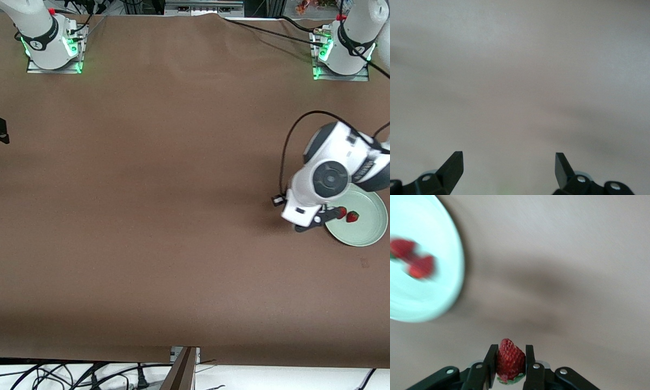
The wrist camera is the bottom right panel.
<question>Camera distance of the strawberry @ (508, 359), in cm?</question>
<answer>13.4 centimetres.</answer>
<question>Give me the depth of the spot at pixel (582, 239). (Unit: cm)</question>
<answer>19.4 centimetres.</answer>
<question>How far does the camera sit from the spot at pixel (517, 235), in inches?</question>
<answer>8.0 inches.</answer>
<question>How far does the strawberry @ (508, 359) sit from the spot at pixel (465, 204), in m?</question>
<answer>0.192 metres.</answer>
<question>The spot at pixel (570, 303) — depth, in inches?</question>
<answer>8.7 inches.</answer>
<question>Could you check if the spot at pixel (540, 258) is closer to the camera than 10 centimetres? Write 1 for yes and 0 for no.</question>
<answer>0</answer>
